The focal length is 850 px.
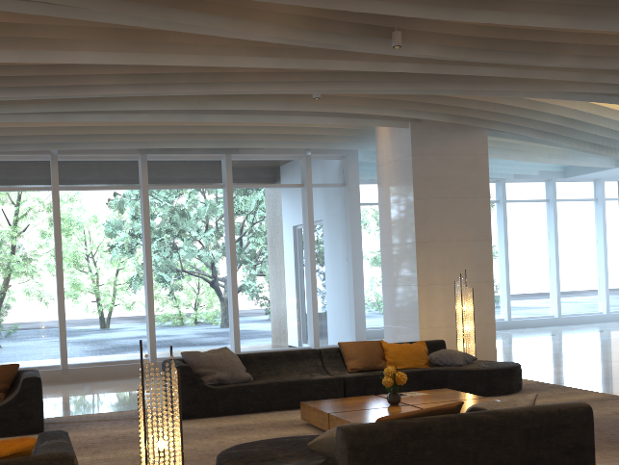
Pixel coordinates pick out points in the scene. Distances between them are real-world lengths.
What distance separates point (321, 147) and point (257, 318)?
3.01 metres

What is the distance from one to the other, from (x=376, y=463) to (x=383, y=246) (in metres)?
8.68

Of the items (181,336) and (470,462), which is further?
(181,336)

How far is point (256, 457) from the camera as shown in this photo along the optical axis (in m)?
5.32

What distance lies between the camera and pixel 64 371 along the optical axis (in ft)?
42.5

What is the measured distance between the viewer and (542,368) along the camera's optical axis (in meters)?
12.1

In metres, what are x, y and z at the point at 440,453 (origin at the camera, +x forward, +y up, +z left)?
(4.94, -1.29, -0.77)

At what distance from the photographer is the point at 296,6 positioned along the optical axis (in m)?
7.34

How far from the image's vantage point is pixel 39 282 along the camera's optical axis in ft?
43.1

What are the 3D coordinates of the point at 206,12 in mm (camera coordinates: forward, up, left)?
(6905, 1741, 822)

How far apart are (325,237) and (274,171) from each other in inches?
56.0

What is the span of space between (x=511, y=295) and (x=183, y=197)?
376 inches

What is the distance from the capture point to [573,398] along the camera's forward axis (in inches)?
361

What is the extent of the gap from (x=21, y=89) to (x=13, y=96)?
0.12 meters

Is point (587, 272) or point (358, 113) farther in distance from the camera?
point (587, 272)

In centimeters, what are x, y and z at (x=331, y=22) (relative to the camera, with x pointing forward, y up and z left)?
(761, 183, -19)

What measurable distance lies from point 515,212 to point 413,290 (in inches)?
347

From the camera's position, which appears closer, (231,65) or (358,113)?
(231,65)

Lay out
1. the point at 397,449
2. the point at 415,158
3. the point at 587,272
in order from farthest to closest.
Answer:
the point at 587,272
the point at 415,158
the point at 397,449

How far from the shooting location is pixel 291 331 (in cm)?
1441

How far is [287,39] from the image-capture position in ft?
25.0

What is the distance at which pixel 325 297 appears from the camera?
14657 mm

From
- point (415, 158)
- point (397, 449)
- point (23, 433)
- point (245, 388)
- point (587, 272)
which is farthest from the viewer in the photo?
point (587, 272)
